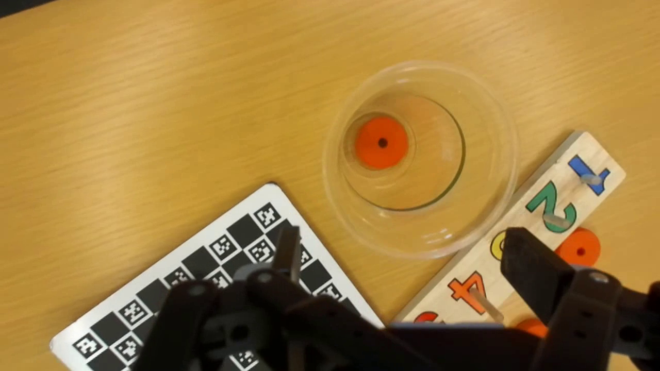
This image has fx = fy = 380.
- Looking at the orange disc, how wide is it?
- 41 millimetres
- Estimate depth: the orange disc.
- 280 millimetres
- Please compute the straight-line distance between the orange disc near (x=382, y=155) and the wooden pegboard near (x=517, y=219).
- 116 millimetres
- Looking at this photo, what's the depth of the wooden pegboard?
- 291 millimetres
